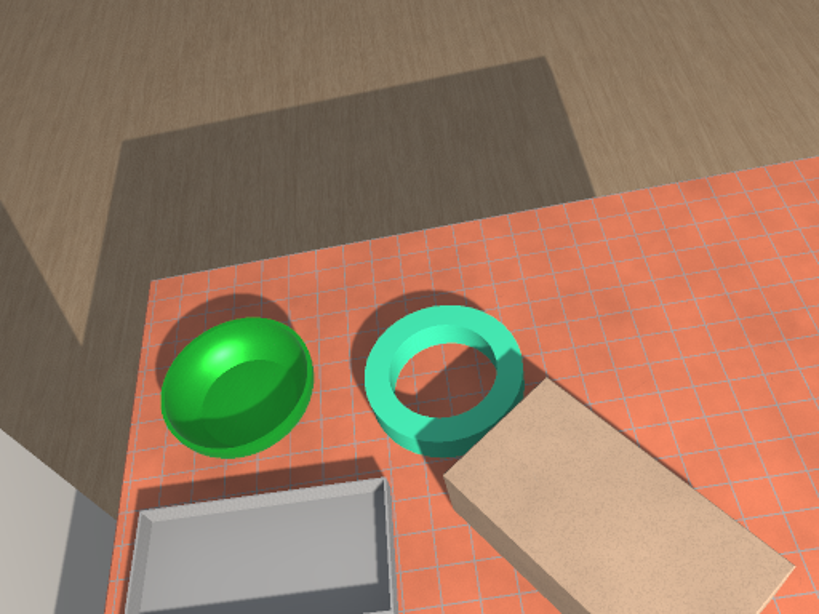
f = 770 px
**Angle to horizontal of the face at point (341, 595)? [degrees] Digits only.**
0

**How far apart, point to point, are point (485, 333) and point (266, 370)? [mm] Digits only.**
168

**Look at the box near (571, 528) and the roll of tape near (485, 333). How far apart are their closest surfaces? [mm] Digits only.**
14

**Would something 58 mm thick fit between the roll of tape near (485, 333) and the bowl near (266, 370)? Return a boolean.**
false

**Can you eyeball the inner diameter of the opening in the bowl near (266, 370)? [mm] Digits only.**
105

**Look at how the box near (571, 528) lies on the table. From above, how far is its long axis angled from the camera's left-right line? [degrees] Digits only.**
48

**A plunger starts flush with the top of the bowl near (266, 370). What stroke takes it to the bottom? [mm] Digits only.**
29

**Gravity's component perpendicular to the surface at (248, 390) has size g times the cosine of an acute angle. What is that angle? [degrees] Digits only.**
0

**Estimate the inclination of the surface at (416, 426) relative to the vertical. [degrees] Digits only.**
90

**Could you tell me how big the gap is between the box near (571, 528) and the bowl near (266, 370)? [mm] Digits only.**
117

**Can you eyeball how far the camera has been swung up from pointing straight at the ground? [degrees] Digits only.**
38

